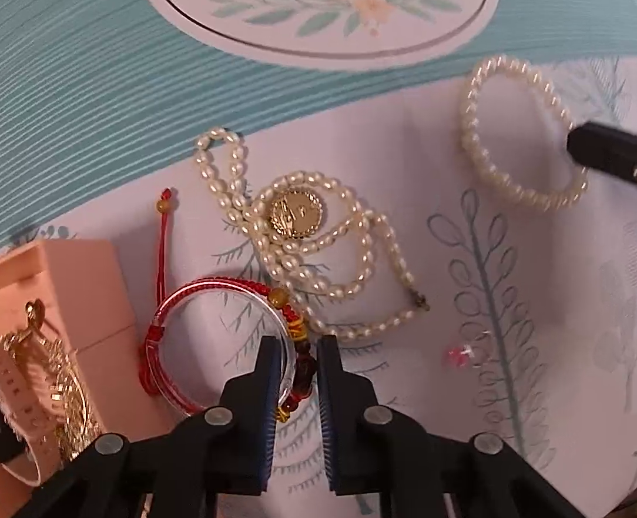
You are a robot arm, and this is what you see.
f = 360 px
- Please tell me the depth of the point at (123, 195) as seen from the camera. I need it in centimetres. Just the number.
= 15.3
- I'm wondering how far the point at (550, 276) is from the point at (500, 301). I need it in centimetres. Just the number.
= 3.7
- Looking at this photo, what's the depth of the point at (550, 276) (centimetres)? Just the number.
= 17.1
- Estimate the distance from the camera to the point at (500, 301). I need it in centimetres. Just the number.
= 16.9
- Report the depth value at the point at (40, 7). I need it in centimetres. Just the number.
= 14.1
- What's the z-distance of the point at (0, 338) from the camera (centimetres)? Just the number.
= 14.1
